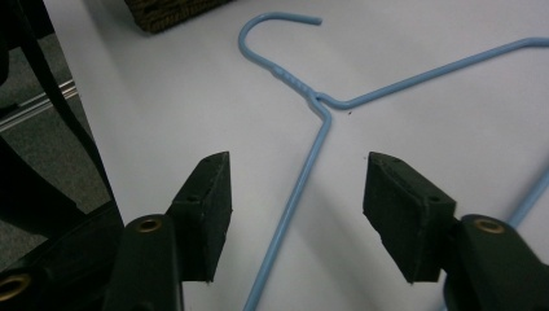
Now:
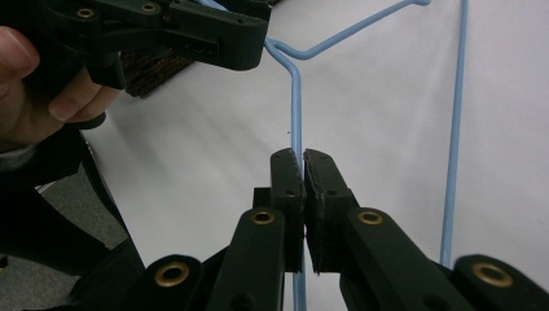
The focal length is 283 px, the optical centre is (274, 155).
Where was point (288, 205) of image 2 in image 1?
on the gripper
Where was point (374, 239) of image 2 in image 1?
on the gripper
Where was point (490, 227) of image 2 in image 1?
out of view
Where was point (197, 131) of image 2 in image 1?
[227, 91]
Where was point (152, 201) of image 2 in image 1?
[157, 175]
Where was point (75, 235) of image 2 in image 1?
[42, 189]
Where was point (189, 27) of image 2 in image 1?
moved
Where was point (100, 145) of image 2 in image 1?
[90, 87]
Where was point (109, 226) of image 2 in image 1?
[80, 178]
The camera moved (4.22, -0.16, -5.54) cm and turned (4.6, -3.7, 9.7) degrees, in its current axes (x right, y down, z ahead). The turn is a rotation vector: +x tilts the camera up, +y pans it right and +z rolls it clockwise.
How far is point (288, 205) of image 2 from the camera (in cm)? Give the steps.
Same point in image 1: it moves with the camera, so can't triangulate
Depth by eye ≈ 6.8 cm
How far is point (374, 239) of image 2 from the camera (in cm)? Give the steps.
Same point in image 1: it moves with the camera, so can't triangulate
Depth by eye ≈ 5.6 cm
